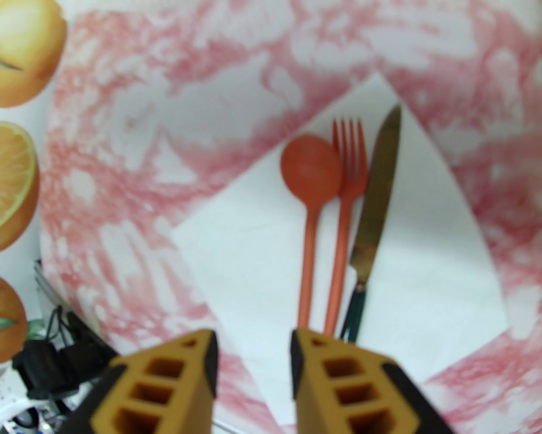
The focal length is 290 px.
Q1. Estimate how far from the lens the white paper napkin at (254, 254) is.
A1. 20.1 cm.

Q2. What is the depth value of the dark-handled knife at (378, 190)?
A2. 15.6 cm.

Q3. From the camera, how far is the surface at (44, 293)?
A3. 46.1 cm.

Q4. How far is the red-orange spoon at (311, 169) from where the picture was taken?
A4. 16.0 cm.

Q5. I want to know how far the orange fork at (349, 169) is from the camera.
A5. 16.3 cm.

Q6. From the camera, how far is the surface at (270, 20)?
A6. 18.7 cm.

